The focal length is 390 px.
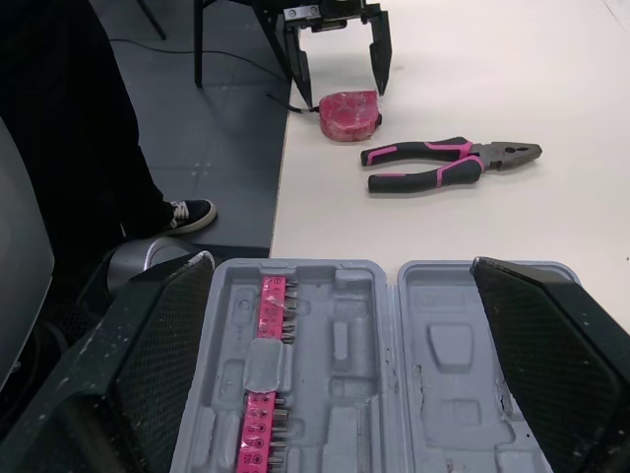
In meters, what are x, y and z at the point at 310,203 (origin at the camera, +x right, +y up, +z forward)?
(-0.005, 0.031, 0.322)

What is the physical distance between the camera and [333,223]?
1.012 ft

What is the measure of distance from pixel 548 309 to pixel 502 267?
0.019 metres

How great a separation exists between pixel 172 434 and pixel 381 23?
1.211 ft

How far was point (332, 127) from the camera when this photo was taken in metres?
0.356

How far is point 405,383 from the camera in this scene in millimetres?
224

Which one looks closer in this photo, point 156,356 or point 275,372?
point 156,356

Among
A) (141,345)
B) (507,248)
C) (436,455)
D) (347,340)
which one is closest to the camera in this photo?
(141,345)

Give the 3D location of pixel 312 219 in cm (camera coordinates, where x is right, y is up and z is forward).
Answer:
(-0.3, 1.8, 31.2)

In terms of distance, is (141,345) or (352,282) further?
(352,282)

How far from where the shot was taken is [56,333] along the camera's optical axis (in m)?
0.264

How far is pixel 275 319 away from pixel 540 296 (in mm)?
190

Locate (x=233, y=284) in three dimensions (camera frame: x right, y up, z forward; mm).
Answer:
(-57, -29, 266)

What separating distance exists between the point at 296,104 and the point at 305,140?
0.055 metres

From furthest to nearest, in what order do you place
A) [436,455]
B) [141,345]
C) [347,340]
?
[347,340] → [436,455] → [141,345]

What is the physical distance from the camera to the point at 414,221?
30.6 centimetres

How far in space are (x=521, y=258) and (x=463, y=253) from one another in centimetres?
4.2

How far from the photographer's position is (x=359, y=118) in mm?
355

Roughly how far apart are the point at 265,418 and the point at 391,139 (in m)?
0.262

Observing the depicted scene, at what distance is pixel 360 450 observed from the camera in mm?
204

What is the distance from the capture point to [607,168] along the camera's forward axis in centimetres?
32.8

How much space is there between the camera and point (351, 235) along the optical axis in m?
0.301
